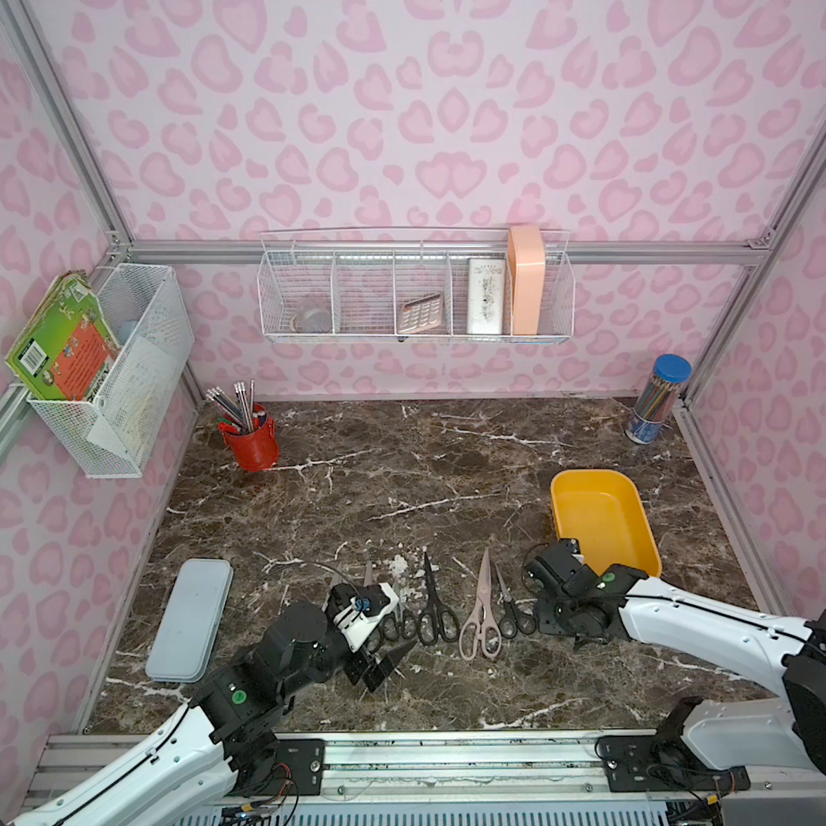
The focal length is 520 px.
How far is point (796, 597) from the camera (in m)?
0.950
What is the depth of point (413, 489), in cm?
106.8
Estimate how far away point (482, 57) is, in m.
0.768
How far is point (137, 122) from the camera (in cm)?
82.0
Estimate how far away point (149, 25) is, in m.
0.729
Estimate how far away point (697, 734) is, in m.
0.618
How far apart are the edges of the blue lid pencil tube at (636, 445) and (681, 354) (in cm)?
21.7
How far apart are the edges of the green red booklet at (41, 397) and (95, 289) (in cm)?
18.5
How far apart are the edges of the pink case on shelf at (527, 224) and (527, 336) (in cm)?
18.7
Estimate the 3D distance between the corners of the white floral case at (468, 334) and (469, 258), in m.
0.137
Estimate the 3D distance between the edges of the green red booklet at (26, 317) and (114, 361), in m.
0.163
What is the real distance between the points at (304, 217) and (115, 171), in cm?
31.5
